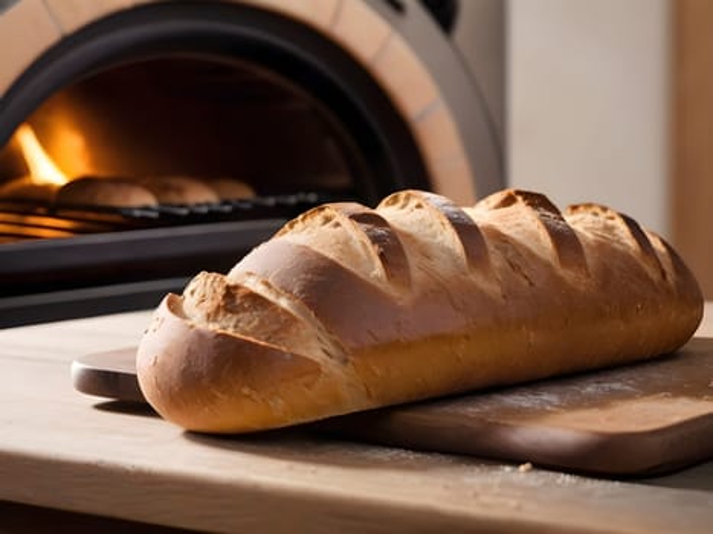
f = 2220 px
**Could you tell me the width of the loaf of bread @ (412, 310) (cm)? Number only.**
10.6

